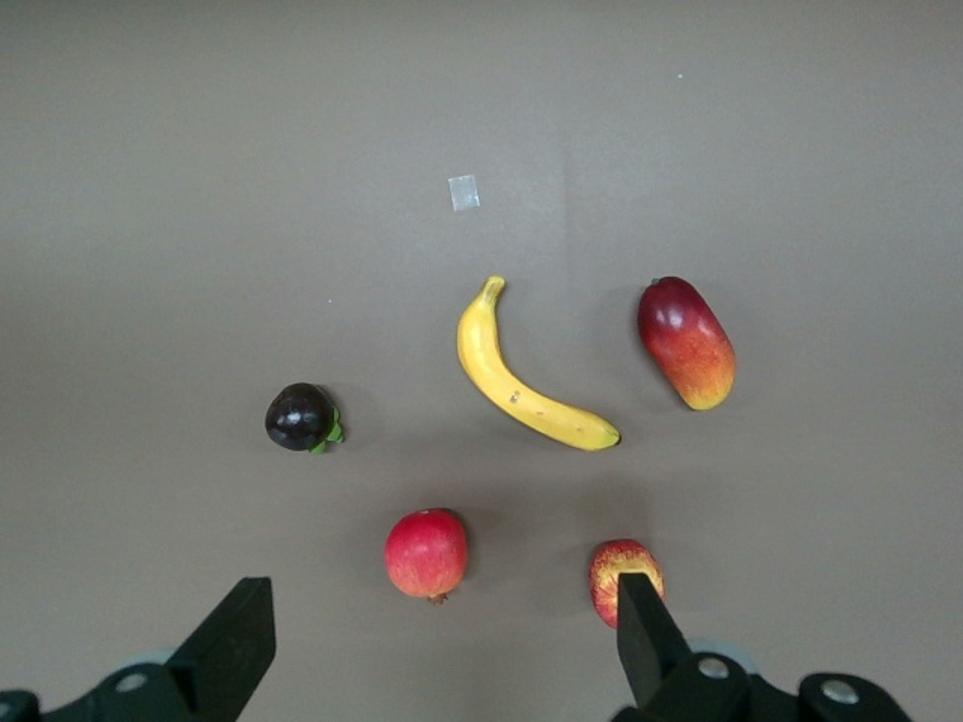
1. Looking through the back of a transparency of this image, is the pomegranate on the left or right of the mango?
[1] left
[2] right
2
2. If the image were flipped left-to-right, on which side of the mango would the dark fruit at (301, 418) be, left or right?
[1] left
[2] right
2
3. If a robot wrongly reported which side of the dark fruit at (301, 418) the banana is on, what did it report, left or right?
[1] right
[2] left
2
